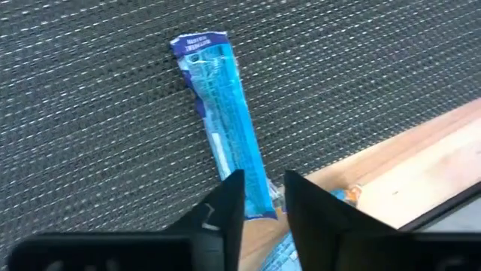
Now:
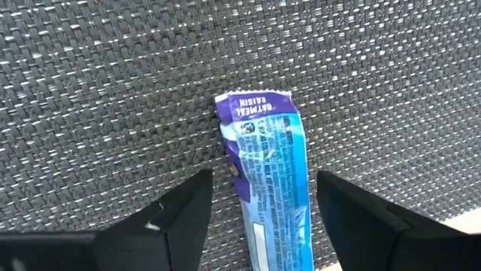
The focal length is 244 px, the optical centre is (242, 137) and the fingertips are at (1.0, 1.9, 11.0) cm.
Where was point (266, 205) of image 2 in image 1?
[216, 114]
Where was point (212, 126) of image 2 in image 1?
[174, 66]
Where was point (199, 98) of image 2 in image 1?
[161, 44]
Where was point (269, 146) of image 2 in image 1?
[210, 67]
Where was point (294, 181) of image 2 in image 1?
[231, 91]
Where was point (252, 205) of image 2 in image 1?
[207, 118]
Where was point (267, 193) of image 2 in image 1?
[215, 104]
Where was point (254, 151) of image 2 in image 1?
[201, 74]
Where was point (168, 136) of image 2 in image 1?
[142, 75]
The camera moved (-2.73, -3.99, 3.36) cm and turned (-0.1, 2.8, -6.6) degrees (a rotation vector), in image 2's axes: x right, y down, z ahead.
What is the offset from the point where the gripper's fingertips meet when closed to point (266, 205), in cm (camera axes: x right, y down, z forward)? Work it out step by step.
Match in image 1: (216, 114)
Lens distortion: small
Corrected for the turn = (216, 114) rotated by (0.1, -2.8, 6.6) degrees = (207, 110)
Shift in y = 110 - 205 = -95 px
Pixels from centre = 110 - 137 = -27 px
Depth = (focal length * move down - pixels from centre * move ahead) / shift = (244 * (-3.99) - (-27) * 3.36) / (-95) = (-973.56 - (-90.72)) / (-95) = -882.84 / (-95) = 9.3 cm
Right of the camera = (x - centre x) * depth / focal length = (266 - 242) * 9.3 / 244 = 0.9 cm
Down from the camera = (y - centre y) * depth / focal length = (205 - 137) * 9.3 / 244 = 2.6 cm
From the fingertips = (right, down, depth) - fingertips = (0.9, 2.6, 9.3) - (1.0, 1.9, 11.0) = (-0.1, 0.7, -1.7) cm
Would the fingertips close on that exact spot? yes
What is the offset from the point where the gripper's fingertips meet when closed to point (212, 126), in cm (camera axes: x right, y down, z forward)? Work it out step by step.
Match in image 1: (174, 66)
Lens distortion: small
Corrected for the turn = (174, 66) rotated by (0.1, -2.8, 6.6) degrees = (170, 56)
Shift in y = 56 - 126 = -70 px
Pixels from centre = 56 - 137 = -81 px
Depth = (focal length * move down - pixels from centre * move ahead) / shift = (244 * (-3.99) - (-81) * 3.36) / (-70) = (-973.56 - (-272.16)) / (-70) = -701.4 / (-70) = 10.0 cm
Right of the camera = (x - centre x) * depth / focal length = (212 - 242) * 10.0 / 244 = -1.2 cm
Down from the camera = (y - centre y) * depth / focal length = (126 - 137) * 10.0 / 244 = -0.5 cm
From the fingertips = (right, down, depth) - fingertips = (-1.2, -0.5, 10.0) - (1.0, 1.9, 11.0) = (-2.2, -2.4, -1.0) cm
Would the fingertips close on that exact spot? no
